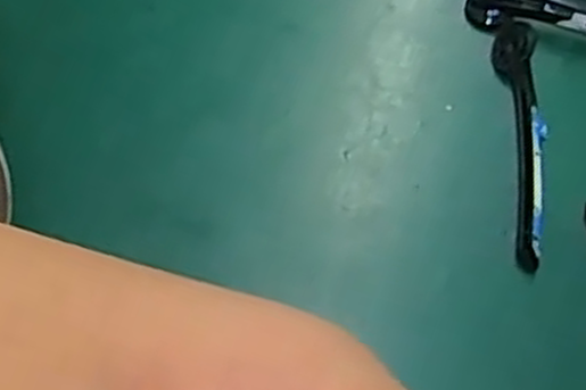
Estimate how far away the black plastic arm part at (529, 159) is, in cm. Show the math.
Endpoints: (506, 19), (536, 273)
Physical size ≈ 7.1 cm
Apparent size = √((536 - 506)² + (273 - 19)²) = 256 px
Focal length ≈ 910 px
Depth = focal length · physical size / apparent size = 910 · 7.1 / 256 = 25.2 cm
